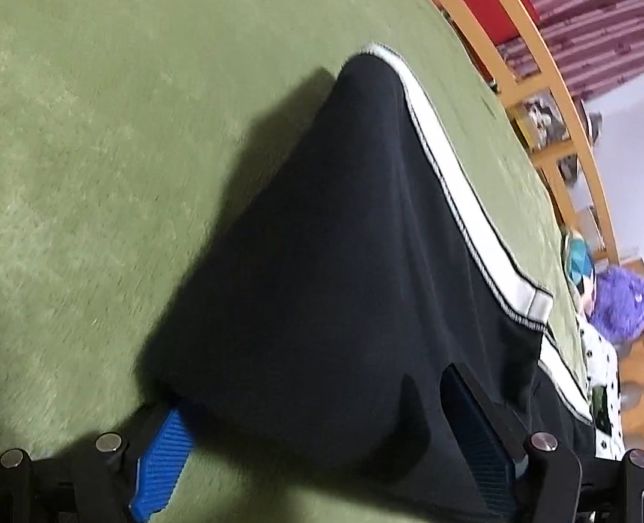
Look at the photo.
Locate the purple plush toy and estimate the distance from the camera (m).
(x=620, y=304), 1.202 meters

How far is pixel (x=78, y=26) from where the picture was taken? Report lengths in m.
About 0.096 meters.

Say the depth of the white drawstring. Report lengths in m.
No white drawstring visible.

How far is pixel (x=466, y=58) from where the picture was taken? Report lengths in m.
About 0.859 meters.

